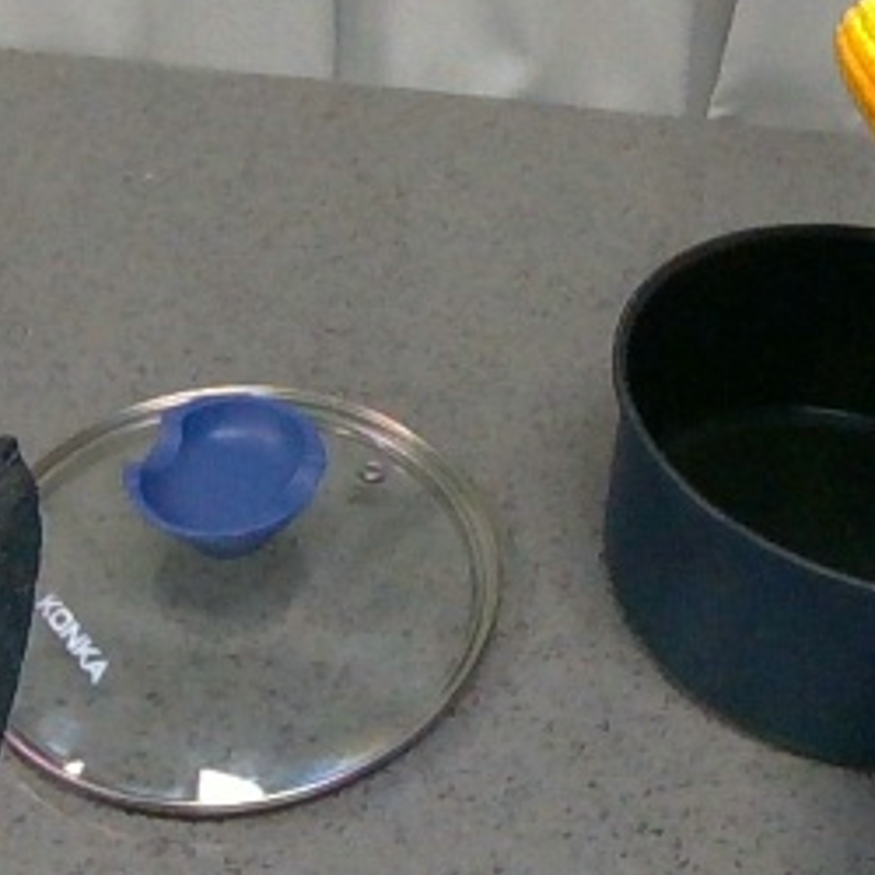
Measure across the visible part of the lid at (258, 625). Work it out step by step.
True span ≈ 12.2 cm
Edge pixels: (236, 811), (286, 390)
Apparent span = √((286 − 236)² + (811 − 390)²) = 424 px
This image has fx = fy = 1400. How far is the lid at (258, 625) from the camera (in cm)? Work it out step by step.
Depth = focal length × true span ÷ apparent span = 1400 × 12.2 ÷ 424 = 40.3 cm
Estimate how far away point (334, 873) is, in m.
0.368
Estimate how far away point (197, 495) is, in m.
0.417
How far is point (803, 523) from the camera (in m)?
0.478
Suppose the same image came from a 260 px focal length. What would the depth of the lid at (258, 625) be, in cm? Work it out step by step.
Depth = focal length × true span ÷ apparent span = 260 × 12.2 ÷ 424 = 7.5 cm
